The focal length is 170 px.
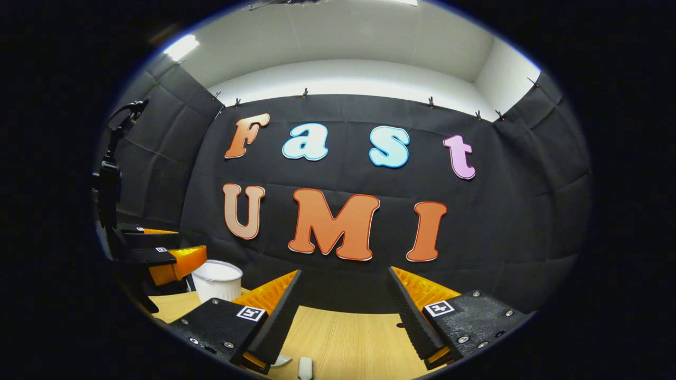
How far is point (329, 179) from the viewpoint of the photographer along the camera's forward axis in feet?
1.707

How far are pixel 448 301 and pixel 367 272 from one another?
0.457 metres

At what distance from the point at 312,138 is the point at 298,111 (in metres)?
0.168

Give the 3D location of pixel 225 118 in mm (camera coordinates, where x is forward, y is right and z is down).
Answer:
(631, -575, -434)

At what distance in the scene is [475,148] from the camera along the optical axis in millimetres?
487

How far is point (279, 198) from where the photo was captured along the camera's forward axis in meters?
0.537

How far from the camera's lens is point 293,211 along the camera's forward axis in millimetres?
523

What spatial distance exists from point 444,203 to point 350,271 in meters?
0.388

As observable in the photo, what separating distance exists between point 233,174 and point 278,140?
23.7cm

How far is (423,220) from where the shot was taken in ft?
1.547

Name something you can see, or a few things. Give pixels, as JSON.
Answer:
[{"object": "white garbage bin", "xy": [216, 279]}]

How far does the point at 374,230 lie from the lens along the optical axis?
48.6 cm

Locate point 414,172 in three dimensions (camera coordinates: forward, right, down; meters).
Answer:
(0.501, 0.243, -0.079)

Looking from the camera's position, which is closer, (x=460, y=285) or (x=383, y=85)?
(x=460, y=285)

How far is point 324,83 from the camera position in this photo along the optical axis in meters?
0.613

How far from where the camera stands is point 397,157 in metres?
0.503
